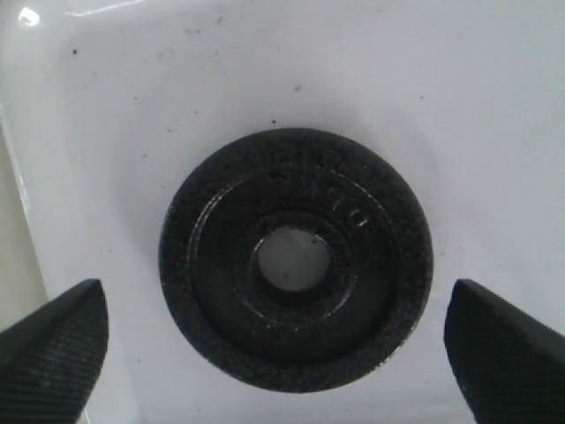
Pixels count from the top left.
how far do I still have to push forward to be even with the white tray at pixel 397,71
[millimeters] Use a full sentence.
Along the tool axis, the white tray at pixel 397,71 sits beyond the tool tip by 46 millimeters.
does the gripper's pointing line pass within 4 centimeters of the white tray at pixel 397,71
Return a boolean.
false
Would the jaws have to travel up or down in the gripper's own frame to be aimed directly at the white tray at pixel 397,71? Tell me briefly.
You'd move up.
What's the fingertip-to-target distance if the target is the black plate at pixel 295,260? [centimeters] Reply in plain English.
Straight-line range from the fingertips to the black plate at pixel 295,260: 3.5 centimeters.
